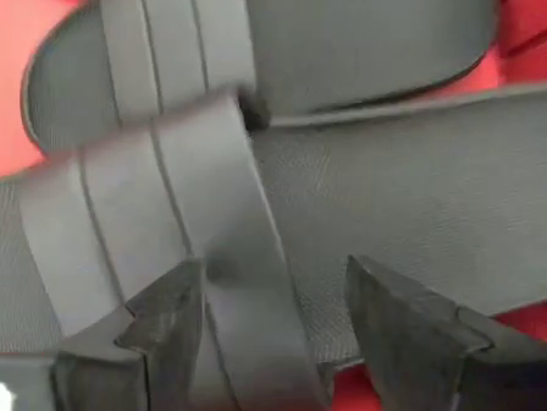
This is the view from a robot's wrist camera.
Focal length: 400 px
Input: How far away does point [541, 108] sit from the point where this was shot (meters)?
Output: I'd say 0.151 m.
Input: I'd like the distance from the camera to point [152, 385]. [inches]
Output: Estimated at 2.3 in.
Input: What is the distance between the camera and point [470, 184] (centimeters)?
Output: 14.9 cm from the camera.
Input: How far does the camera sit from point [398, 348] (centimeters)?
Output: 8.0 cm.
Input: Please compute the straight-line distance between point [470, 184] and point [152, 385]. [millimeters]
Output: 132 mm or so.
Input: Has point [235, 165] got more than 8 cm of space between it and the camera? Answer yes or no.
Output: yes
